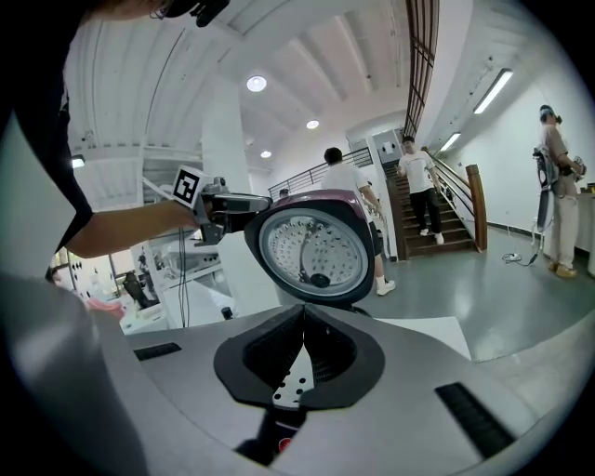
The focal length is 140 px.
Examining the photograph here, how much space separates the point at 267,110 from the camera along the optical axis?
445.0cm

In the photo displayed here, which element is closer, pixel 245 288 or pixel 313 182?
pixel 245 288

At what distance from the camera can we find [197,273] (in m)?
0.791

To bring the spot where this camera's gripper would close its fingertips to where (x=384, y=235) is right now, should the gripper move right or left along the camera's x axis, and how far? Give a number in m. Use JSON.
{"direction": "right", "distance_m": 1.378}

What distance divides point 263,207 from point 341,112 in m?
7.919

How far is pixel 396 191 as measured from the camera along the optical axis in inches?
72.94

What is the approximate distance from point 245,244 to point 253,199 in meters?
0.716

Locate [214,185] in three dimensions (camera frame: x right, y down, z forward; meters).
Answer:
(-0.175, -0.100, 0.236)

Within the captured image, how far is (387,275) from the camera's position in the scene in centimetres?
179.0

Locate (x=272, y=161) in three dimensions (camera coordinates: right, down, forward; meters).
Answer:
(-1.833, -4.351, 7.413)

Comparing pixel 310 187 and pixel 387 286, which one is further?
pixel 310 187

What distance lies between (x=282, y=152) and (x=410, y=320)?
8.467m

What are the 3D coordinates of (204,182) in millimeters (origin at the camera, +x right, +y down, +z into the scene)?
(-180, -97, 211)

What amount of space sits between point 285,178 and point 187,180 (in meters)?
7.833

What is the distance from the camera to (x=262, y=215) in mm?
260

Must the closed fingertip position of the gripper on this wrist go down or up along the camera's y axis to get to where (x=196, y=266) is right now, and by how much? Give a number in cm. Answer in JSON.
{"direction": "down", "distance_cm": 15.5}

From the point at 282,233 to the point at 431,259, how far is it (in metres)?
2.483

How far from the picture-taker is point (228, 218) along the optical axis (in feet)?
0.880

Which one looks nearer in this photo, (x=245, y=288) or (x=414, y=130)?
(x=245, y=288)

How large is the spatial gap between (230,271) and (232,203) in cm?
76.2

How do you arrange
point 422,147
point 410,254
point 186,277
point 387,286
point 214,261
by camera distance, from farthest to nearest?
1. point 422,147
2. point 410,254
3. point 387,286
4. point 214,261
5. point 186,277

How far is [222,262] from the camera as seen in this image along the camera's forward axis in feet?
2.872

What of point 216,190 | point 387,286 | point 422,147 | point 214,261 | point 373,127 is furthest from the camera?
point 373,127

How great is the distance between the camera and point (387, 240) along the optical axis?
2204 millimetres

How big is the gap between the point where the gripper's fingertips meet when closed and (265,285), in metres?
0.943

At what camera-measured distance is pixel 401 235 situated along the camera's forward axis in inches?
76.06

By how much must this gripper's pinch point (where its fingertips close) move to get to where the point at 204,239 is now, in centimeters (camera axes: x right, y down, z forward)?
(-19.9, -4.8, 14.8)
